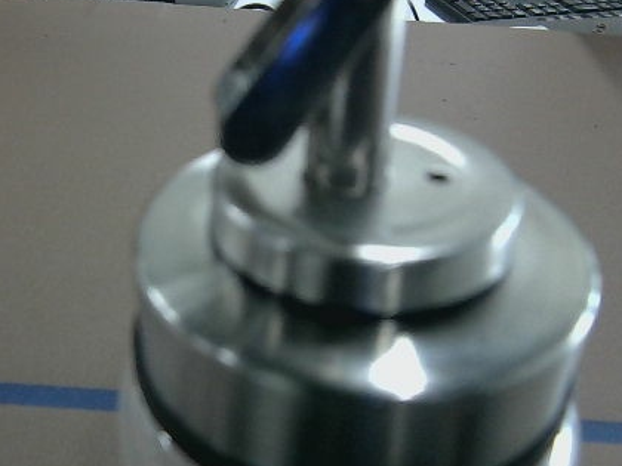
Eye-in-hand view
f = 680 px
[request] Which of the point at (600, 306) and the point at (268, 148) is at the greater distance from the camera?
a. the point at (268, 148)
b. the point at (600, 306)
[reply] b
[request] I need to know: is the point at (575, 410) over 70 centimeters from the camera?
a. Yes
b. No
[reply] b
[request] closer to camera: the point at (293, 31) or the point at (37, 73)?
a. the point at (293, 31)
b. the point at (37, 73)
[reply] a
